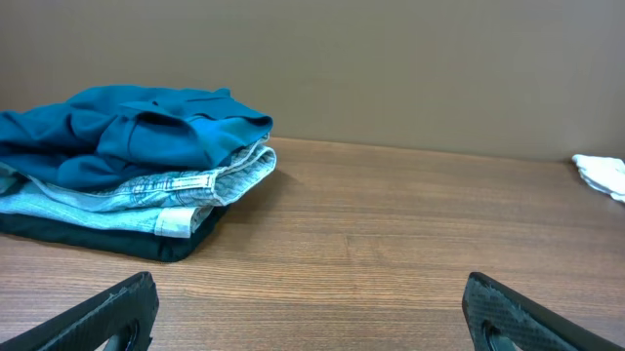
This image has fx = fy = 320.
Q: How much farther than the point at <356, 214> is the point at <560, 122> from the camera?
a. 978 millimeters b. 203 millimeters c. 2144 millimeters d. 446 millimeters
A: b.
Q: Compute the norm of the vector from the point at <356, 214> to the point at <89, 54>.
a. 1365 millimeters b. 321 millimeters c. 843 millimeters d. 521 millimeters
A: d.
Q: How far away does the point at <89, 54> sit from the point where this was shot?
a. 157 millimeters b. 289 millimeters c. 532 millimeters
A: c.
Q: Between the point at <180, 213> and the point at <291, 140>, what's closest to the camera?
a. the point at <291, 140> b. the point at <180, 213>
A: b.
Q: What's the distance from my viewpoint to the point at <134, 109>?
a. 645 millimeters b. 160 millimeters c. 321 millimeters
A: c.
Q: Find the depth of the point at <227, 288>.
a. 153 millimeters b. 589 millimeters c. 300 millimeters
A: c.
